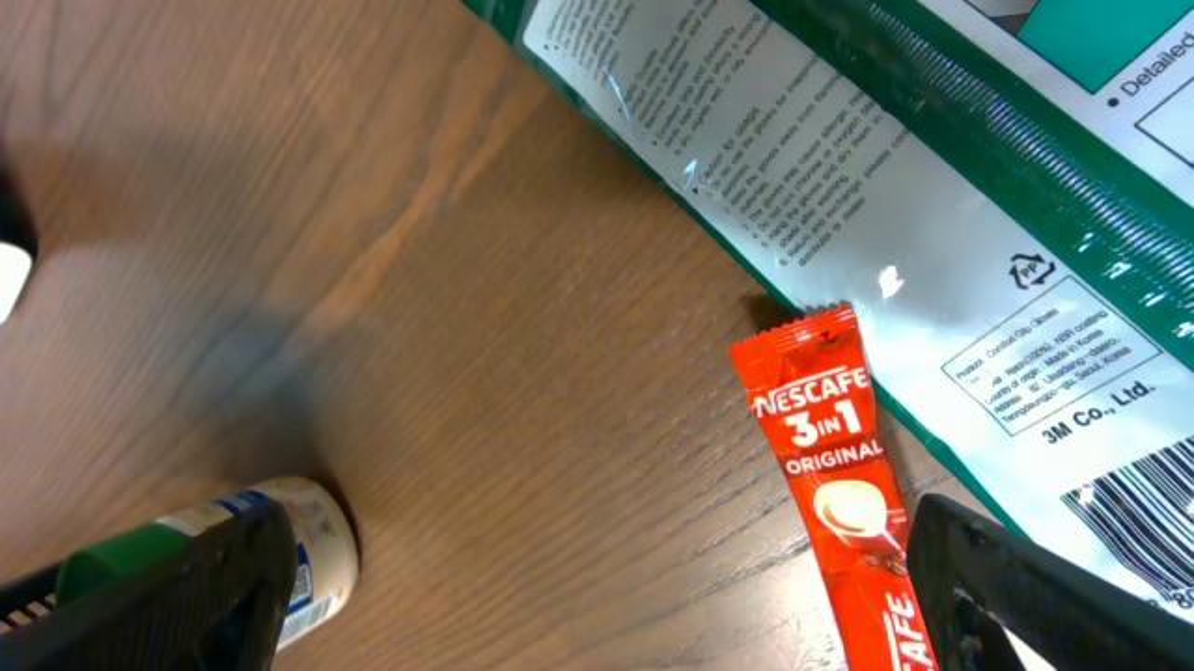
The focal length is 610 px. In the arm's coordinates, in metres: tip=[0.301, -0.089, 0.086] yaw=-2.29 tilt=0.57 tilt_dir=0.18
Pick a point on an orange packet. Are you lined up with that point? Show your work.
Orange packet: at (803, 362)
Where the gripper would land: (739, 424)
Error right in the image ≈ 0.020 m
Error up in the image ≈ 0.021 m
Image right, in the arm's axes = (cos(yaw), sin(yaw)) = (cos(-2.29), sin(-2.29)) = (-0.659, -0.752)
Image up, in the arm's axes = (-sin(yaw), cos(yaw)) = (0.752, -0.659)
Move = error right × image right + error up × image up = 0.020 × (-0.659, -0.752) + 0.021 × (0.752, -0.659) = (0.003, -0.029) m
Target = tip + move = (0.301, -0.089) + (0.003, -0.029) = (0.304, -0.118) m
Distance to move = √(0.003² + (-0.029)²) = 0.029 m
Lined up (within 0.02 m)? 0.029 ≥ 0.02, so no
